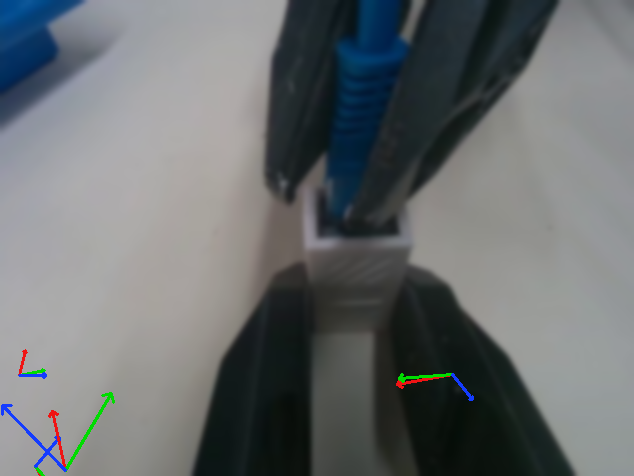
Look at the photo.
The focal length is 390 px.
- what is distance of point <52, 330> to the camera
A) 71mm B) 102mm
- B
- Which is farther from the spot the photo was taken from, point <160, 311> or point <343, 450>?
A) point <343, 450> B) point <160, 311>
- B
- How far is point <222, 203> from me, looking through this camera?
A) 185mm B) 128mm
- B
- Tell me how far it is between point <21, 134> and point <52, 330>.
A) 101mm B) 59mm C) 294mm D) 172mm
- A
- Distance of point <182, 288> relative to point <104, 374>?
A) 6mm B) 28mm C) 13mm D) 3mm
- B
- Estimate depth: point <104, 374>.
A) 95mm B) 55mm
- A
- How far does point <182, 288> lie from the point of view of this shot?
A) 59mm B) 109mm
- B
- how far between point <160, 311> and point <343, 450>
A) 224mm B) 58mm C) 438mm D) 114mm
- B
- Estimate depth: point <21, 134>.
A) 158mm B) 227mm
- A
